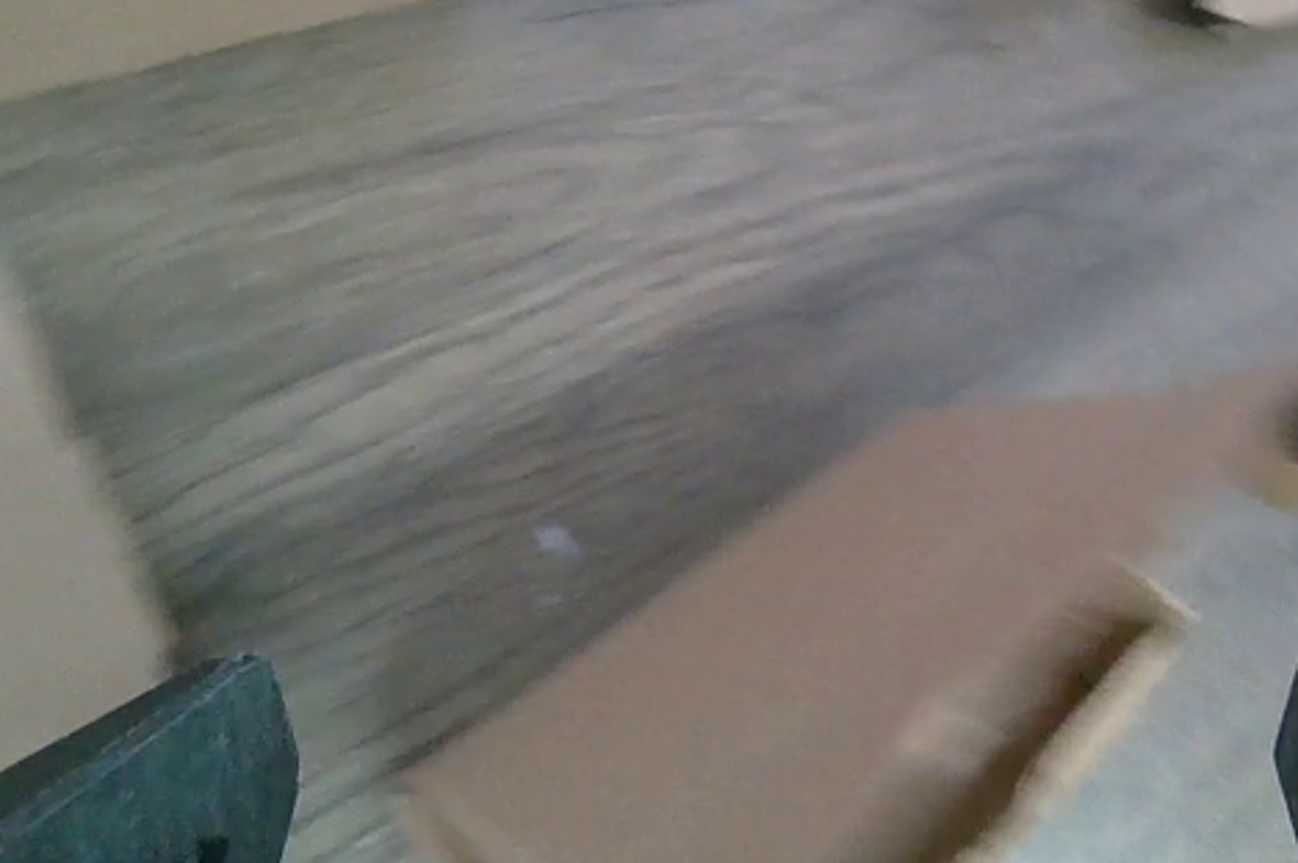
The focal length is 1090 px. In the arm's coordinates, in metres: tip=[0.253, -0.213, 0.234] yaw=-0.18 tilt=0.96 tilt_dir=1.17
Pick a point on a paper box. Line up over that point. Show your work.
Paper box: pixel (23, 618)
Going straight down, the gripper lands at: (528, 838)
Offset right in the picture ≈ -0.126 m
Offset up in the picture ≈ 0.044 m
Picture right, in the arm's axes = (cos(yaw), sin(yaw)) = (cos(-0.18), sin(-0.18)) = (0.984, -0.179)
Picture up, in the arm's axes = (-sin(yaw), cos(yaw)) = (0.179, 0.984)
Move = offset right × picture right + offset up × picture up = -0.126 × (0.984, -0.179) + 0.044 × (0.179, 0.984) = (-0.116, 0.066) m
Goal = tip + move = (0.253, -0.213) + (-0.116, 0.066) = (0.137, -0.147) m
Distance to move = √((-0.116)² + 0.066²) = 0.133 m
Lined up before moving (within 0.02 m)? 0.133 ≥ 0.02, so no
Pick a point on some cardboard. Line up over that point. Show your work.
Cardboard: pixel (23, 15)
Going straight down, the gripper lands at: (528, 838)
Offset right in the picture ≈ -0.169 m
Offset up in the picture ≈ 0.209 m
Picture right, in the arm's axes = (cos(yaw), sin(yaw)) = (cos(-0.18), sin(-0.18)) = (0.984, -0.179)
Picture up, in the arm's axes = (-sin(yaw), cos(yaw)) = (0.179, 0.984)
Move = offset right × picture right + offset up × picture up = -0.169 × (0.984, -0.179) + 0.209 × (0.179, 0.984) = (-0.129, 0.236) m
Goal = tip + move = (0.253, -0.213) + (-0.129, 0.236) = (0.124, 0.023) m
Distance to move = √((-0.129)² + 0.236²) = 0.269 m
Lined up before moving (within 0.02 m)? 0.269 ≥ 0.02, so no
